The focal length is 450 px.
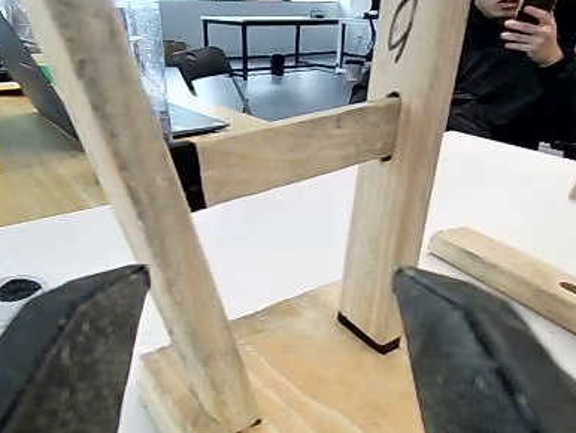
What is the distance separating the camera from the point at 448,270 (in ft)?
1.12

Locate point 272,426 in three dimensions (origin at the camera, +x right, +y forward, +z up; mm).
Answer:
(-7, 189, -89)

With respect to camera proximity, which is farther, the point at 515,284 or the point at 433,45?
the point at 515,284

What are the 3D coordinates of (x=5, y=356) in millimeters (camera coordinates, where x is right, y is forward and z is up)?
(-38, 58, -19)

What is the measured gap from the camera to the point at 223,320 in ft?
0.54

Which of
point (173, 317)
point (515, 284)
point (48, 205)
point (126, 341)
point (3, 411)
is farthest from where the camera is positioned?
point (48, 205)

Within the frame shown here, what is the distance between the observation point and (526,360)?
6.2 centimetres

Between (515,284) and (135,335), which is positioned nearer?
(135,335)

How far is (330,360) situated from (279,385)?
0.03 meters

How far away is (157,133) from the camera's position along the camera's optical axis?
0.416ft

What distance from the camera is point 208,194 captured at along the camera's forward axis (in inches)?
6.43

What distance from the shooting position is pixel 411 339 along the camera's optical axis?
9.1 cm

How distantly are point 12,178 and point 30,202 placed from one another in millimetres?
80

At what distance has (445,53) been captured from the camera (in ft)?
0.62

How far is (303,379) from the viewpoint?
215 mm

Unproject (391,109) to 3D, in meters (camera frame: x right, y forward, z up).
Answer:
(0.044, 0.200, 0.046)

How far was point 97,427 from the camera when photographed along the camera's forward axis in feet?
0.23

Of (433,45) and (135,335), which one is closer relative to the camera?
(135,335)

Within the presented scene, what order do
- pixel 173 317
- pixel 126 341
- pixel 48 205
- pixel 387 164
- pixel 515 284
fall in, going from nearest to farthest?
pixel 126 341 → pixel 173 317 → pixel 387 164 → pixel 515 284 → pixel 48 205

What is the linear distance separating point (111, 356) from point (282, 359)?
0.520 ft

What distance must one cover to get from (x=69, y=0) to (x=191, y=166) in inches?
2.46

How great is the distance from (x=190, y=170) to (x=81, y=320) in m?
0.09

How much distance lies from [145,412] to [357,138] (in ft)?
0.54
